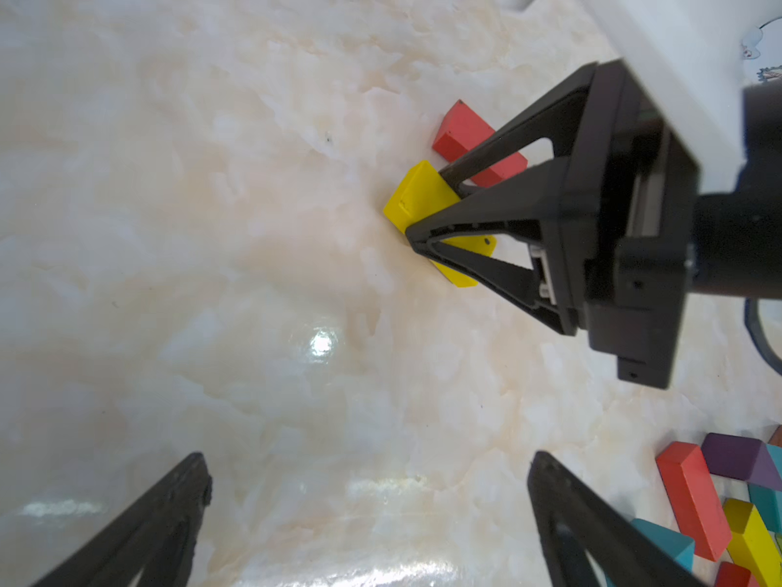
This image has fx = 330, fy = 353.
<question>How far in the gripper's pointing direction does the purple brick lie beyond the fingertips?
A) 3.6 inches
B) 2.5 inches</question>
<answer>A) 3.6 inches</answer>
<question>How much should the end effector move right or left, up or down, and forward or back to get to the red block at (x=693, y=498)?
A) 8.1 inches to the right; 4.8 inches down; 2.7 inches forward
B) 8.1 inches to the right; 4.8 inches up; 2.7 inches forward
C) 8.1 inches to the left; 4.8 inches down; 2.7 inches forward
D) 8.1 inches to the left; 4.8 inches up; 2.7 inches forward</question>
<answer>A) 8.1 inches to the right; 4.8 inches down; 2.7 inches forward</answer>
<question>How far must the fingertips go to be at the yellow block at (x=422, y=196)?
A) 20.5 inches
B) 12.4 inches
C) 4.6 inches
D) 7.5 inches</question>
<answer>C) 4.6 inches</answer>
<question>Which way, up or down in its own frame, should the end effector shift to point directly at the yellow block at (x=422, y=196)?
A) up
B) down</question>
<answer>A) up</answer>
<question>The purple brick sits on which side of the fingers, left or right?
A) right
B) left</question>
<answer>A) right</answer>
